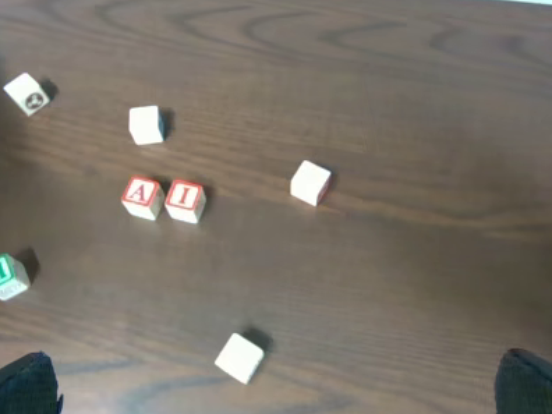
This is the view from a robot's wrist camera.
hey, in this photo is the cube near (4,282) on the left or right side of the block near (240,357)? left
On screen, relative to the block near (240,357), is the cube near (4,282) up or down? up
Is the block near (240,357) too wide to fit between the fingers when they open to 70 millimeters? no
